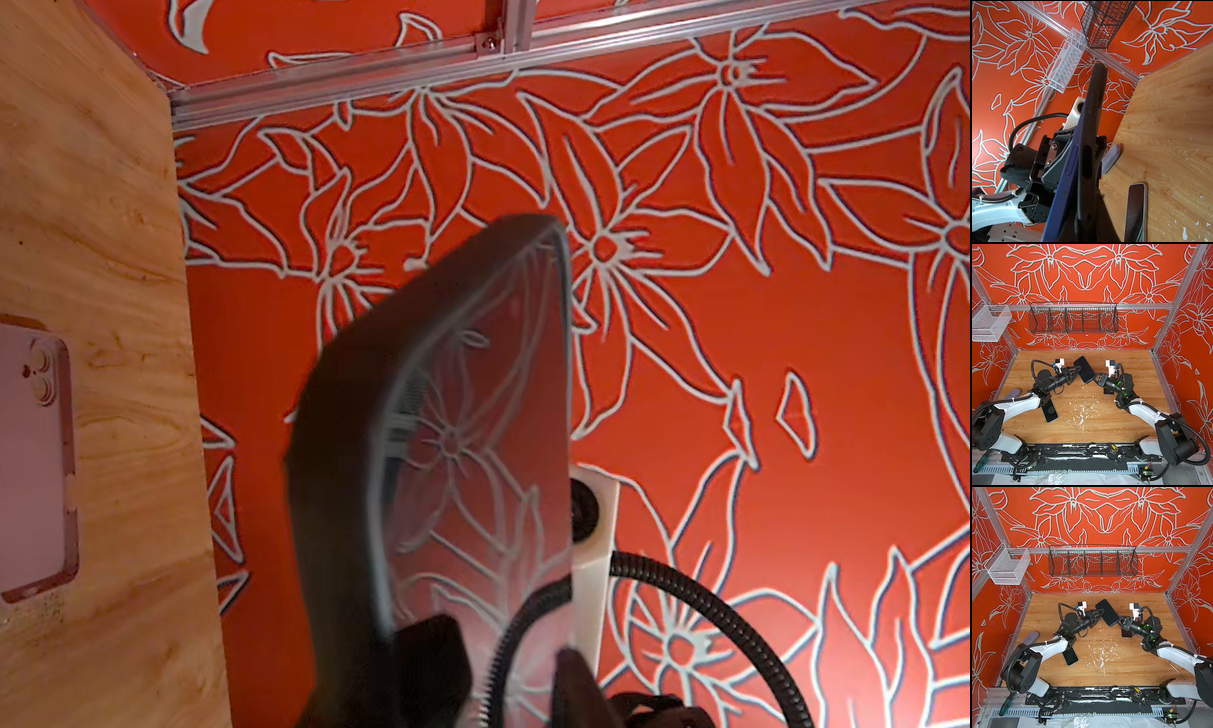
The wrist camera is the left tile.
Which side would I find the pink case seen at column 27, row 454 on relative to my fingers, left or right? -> To bring the tool in line with the pink case seen at column 27, row 454, nudge it left.
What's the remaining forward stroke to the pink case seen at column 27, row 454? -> Projected onto the approach axis, the distance from the fingertips to the pink case seen at column 27, row 454 comes to 25.3 centimeters.
